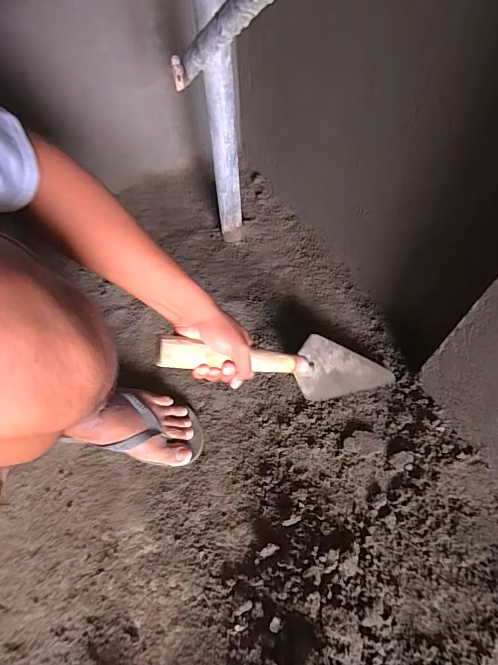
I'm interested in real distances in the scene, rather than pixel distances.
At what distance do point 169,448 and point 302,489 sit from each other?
20.4cm

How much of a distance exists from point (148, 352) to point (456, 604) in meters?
0.585

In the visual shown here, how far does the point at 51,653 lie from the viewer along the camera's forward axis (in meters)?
0.447

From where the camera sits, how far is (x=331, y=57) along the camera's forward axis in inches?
23.25

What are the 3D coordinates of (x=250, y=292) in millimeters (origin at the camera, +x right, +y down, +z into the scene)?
(4, -72, 730)

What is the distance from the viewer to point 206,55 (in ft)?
1.395

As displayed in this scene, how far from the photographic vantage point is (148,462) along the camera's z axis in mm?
558

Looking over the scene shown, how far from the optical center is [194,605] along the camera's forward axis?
46.1cm

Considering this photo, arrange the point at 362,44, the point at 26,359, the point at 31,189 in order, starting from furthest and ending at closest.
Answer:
the point at 362,44, the point at 31,189, the point at 26,359

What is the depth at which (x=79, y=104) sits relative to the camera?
0.729 meters

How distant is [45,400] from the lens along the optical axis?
20.4 cm

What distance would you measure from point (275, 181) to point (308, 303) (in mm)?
316

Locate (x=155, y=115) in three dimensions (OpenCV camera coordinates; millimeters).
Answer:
(-185, -429, 800)

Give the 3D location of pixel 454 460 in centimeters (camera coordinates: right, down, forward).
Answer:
(30.3, 19.0, 52.9)

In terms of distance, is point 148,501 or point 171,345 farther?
point 148,501

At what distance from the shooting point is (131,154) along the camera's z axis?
0.831m

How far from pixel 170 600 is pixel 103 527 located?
13.7 cm

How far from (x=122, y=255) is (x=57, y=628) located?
0.474 meters

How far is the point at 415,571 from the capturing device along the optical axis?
473mm

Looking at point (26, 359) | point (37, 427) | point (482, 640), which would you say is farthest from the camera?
point (482, 640)

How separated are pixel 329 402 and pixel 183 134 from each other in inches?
25.75

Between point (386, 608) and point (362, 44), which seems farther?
point (362, 44)

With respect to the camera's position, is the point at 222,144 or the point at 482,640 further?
the point at 222,144
